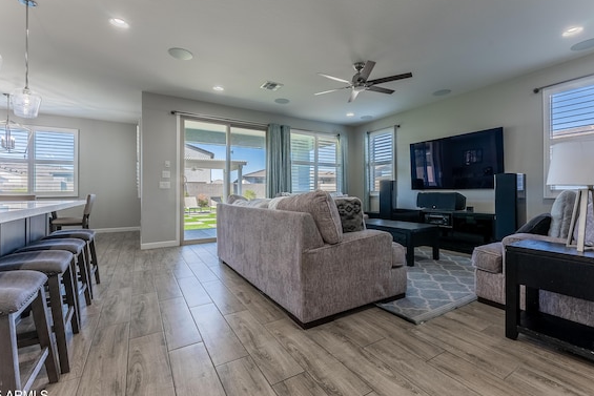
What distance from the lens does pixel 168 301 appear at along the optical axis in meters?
2.44

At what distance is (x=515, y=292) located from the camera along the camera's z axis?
5.50ft

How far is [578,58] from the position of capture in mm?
3226

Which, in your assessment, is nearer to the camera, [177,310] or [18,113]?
[177,310]

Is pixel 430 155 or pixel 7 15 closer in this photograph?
pixel 7 15

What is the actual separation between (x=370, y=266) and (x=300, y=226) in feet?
2.42

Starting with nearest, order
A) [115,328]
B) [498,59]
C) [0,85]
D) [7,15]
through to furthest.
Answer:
[115,328]
[7,15]
[498,59]
[0,85]

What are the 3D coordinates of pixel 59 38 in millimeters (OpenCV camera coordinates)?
(-2618, -1772, 2998)

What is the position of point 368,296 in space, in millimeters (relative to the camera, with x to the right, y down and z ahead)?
(593, 809, 2155)

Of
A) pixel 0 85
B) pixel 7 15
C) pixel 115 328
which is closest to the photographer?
pixel 115 328

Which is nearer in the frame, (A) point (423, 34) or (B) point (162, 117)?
(A) point (423, 34)

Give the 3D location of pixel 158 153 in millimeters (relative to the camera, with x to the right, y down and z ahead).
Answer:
(-2463, -795, 4807)

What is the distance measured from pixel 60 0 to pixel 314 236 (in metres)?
3.03

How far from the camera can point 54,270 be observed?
5.00ft

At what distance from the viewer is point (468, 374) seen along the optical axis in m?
1.39

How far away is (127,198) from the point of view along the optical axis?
6.78m

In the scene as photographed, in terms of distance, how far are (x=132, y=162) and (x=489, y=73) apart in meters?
7.64

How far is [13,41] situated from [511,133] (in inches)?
262

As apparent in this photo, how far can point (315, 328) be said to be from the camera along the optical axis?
192cm

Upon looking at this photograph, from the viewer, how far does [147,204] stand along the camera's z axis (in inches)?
187

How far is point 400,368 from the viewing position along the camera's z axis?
1.46m

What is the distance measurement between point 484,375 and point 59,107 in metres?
7.71

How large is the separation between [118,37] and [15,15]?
80 centimetres
